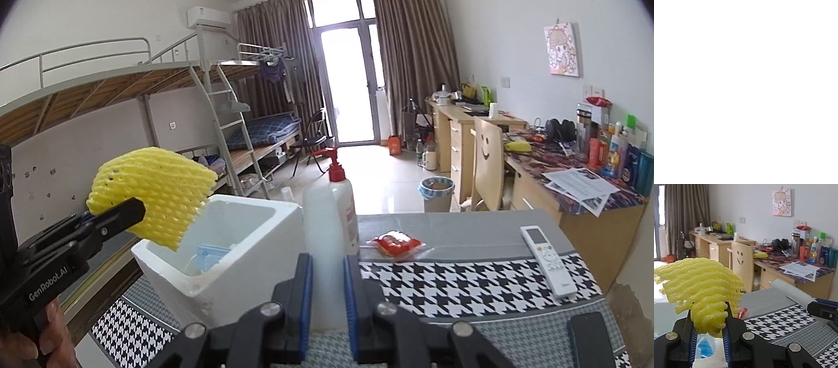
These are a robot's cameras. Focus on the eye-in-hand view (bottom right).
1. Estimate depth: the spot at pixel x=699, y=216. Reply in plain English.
The depth of the spot at pixel x=699, y=216 is 353cm.
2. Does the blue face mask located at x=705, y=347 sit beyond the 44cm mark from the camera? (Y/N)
N.
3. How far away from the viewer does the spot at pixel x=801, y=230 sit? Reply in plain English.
The range from the camera to the spot at pixel x=801, y=230 is 135cm.
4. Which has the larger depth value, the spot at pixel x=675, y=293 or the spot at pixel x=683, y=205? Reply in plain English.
Between the spot at pixel x=675, y=293 and the spot at pixel x=683, y=205, the one lying at greater depth is the spot at pixel x=683, y=205.
